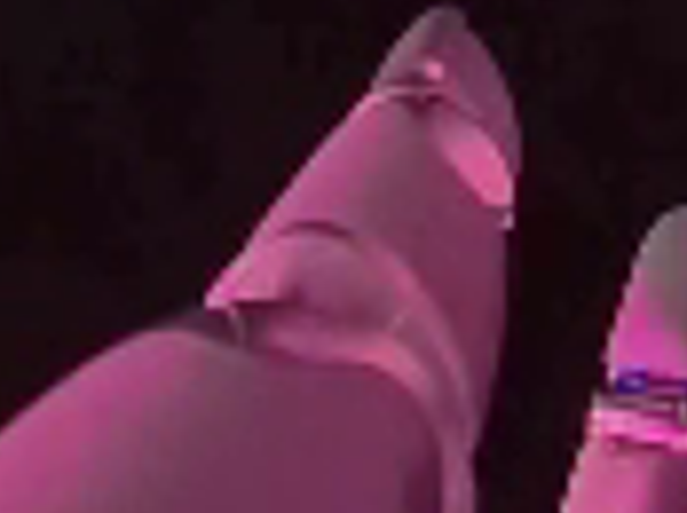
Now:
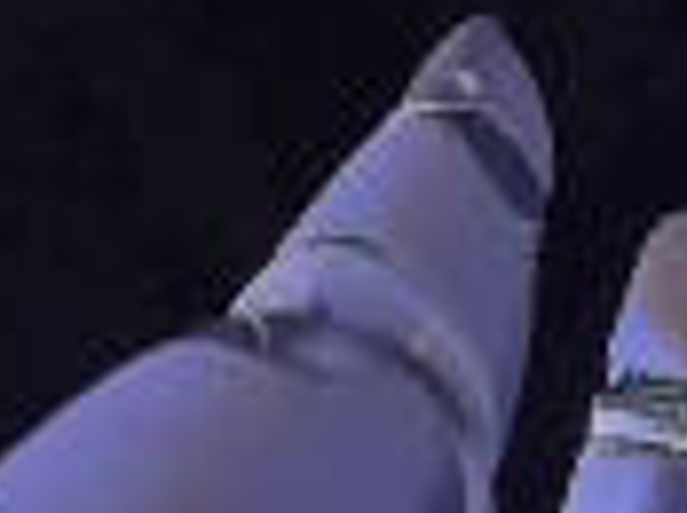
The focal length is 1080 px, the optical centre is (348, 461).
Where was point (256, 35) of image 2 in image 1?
[335, 16]
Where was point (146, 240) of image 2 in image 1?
[227, 218]
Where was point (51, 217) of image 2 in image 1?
[133, 194]
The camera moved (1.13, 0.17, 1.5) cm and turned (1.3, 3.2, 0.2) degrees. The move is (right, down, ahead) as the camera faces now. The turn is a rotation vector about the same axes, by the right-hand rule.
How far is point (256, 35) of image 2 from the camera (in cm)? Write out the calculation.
In image 1: (335, 16)
Lens distortion: too large to triangulate
Estimated depth ≈ 69.7 cm
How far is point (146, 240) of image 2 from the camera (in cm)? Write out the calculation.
In image 1: (227, 218)
Lens distortion: too large to triangulate
Estimated depth ≈ 68.9 cm
